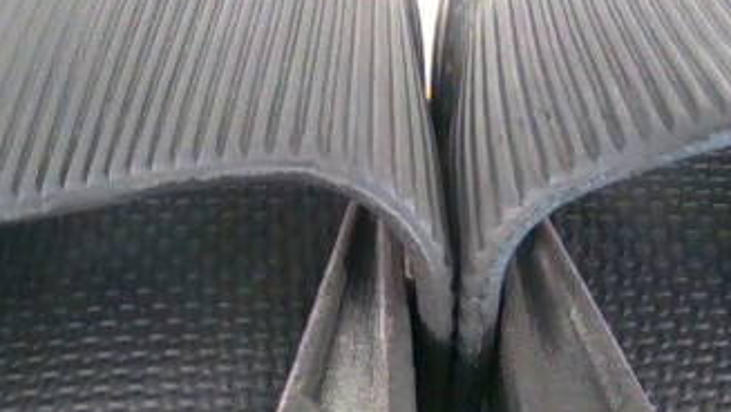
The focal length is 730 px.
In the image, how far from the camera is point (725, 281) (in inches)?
4.64

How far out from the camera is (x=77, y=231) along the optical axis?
0.400 feet

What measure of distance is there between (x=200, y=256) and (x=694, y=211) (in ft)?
0.27

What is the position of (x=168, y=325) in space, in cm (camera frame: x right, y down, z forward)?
(-3.1, 1.9, 11.7)

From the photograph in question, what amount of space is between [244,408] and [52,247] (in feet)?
0.14

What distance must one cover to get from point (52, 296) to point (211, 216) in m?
0.03

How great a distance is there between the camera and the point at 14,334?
0.12 m

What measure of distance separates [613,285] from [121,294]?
3.12 inches

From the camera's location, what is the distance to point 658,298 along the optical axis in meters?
0.12

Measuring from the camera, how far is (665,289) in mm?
117

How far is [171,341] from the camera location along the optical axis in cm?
11.5

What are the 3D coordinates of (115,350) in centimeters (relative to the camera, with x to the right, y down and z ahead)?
(-3.9, 2.3, 11.5)

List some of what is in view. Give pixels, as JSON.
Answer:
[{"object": "black slippers", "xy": [193, 122]}]

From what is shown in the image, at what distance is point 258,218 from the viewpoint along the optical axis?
0.12 metres

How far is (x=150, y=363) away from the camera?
11.4 centimetres
